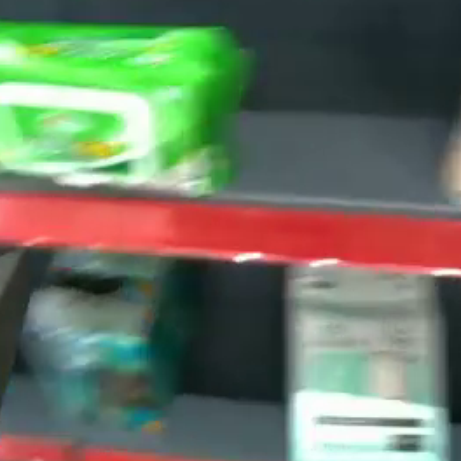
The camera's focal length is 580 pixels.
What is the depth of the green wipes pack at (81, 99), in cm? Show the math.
Actual size ≈ 10.9 cm
Endpoints: (79, 184), (83, 25)
Apparent size = √((83 - 79)² + (184 - 25)²) = 159 px
Depth = focal length × actual size / apparent size = 580 × 10.9 / 159 = 39.8 cm
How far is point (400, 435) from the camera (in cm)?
69.4
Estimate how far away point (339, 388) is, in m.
0.708
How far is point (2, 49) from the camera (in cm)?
37.6
